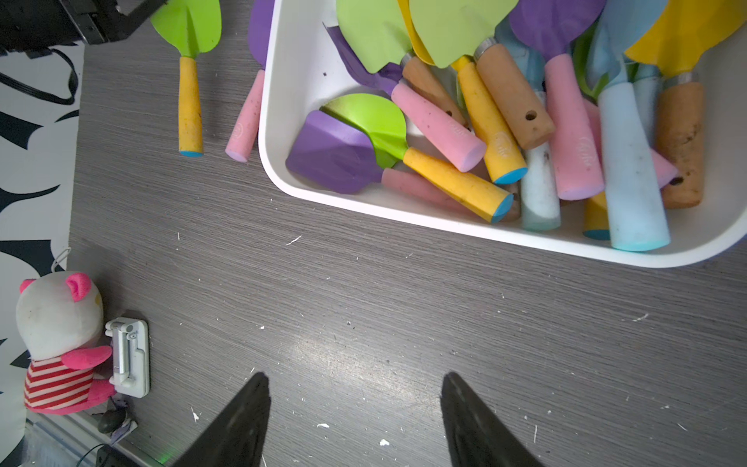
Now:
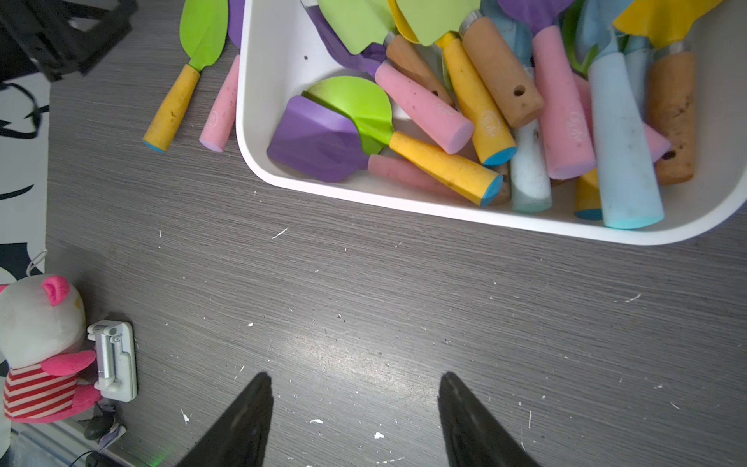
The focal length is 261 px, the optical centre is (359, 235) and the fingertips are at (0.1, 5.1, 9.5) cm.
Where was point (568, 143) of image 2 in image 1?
[577, 166]
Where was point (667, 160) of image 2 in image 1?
[674, 186]
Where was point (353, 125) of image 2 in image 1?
[369, 139]
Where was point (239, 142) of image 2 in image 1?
[261, 152]
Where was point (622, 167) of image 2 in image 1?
[629, 192]
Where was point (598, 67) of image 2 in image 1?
[608, 96]
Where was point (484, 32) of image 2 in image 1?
[498, 58]
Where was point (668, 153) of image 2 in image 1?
[676, 179]
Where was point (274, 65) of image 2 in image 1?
[295, 81]
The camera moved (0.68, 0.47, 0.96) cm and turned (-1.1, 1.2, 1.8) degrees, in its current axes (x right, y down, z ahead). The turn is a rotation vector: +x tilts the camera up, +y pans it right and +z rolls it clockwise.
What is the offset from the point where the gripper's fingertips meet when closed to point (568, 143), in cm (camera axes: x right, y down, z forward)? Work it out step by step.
Match in image 1: (577, 166)
Lens distortion: small
Corrected for the turn = (577, 166) rotated by (1.1, -1.2, -1.8) degrees = (567, 155)
Disparity in y = 155 - 143 = 12 px
Pixels from centre = 155 - 235 = -80 px
Depth = (focal length * move down - pixels from centre * move ahead) / disparity = (261 * 0.47 - (-80) * 0.96) / 12 = (122.67 - (-76.8)) / 12 = 199.47 / 12 = 16.6 cm
Right of the camera: about 13.3 cm
Down from the camera: about -5.5 cm
Offset = (right, down, depth) - fingertips = (13.3, -5.5, 16.6) - (0.1, 5.1, 9.5) = (13.2, -10.6, 7.1) cm
Between the fingers? no
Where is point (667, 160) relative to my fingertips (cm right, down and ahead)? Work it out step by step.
Match in image 1: (674, 186)
Lens distortion: small, but non-square pixels can throw off triangulation
Depth by eye: about 17.3 cm
Right of the camera: about 20.4 cm
Down from the camera: about -4.6 cm
Offset = (right, down, depth) - fingertips = (20.4, -4.6, 17.3) - (0.1, 5.1, 9.5) = (20.3, -9.7, 7.8) cm
Between the fingers? no
